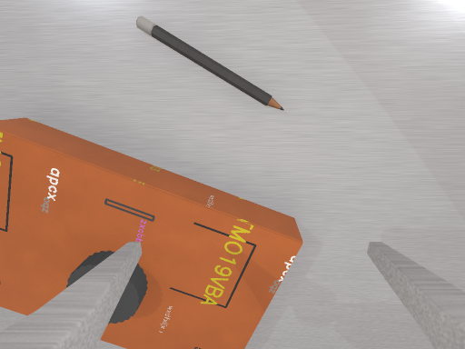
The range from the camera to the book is 0.167m.
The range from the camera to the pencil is 0.162m.
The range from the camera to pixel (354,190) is 0.190m.
